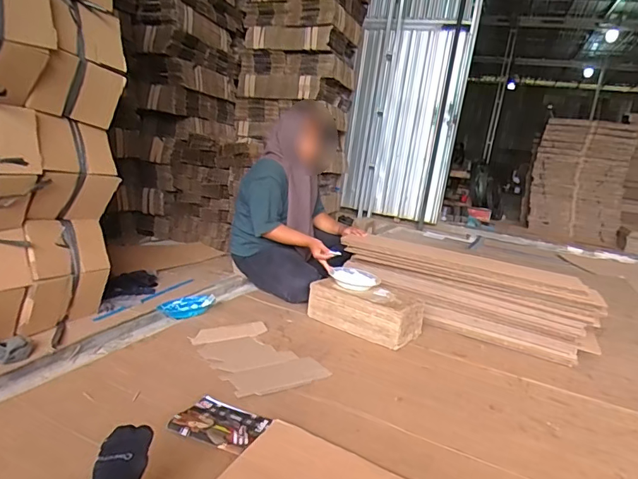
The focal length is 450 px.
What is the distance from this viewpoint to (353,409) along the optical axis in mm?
1202

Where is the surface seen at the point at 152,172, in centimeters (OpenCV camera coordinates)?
(-100.2, -40.5, 272.8)

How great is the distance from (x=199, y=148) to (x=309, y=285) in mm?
1128

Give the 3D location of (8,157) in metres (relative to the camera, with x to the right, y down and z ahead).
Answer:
(-0.786, -0.207, 1.147)

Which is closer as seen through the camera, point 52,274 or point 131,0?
point 52,274

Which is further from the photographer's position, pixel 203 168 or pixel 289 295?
pixel 203 168

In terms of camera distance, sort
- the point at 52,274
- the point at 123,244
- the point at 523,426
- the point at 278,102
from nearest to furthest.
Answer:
the point at 523,426, the point at 52,274, the point at 123,244, the point at 278,102

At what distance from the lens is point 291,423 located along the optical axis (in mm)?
1087

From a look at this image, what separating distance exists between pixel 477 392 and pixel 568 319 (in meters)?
0.496

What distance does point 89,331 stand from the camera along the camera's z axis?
1420mm

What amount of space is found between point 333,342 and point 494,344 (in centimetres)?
61.8

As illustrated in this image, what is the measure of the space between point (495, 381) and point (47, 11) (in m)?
1.680

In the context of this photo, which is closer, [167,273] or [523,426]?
[523,426]

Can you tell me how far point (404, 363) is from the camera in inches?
58.44

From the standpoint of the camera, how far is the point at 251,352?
1425 millimetres

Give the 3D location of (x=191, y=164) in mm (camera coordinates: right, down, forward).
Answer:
(-696, -409, 2477)

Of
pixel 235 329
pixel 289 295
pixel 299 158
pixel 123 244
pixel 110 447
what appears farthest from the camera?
pixel 123 244

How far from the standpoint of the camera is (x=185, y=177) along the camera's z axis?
2488 mm

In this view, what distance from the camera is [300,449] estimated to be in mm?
997

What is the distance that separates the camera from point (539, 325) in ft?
5.358

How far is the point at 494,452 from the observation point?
1.102 metres

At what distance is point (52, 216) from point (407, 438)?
3.848 feet

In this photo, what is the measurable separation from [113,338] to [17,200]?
51.6 centimetres
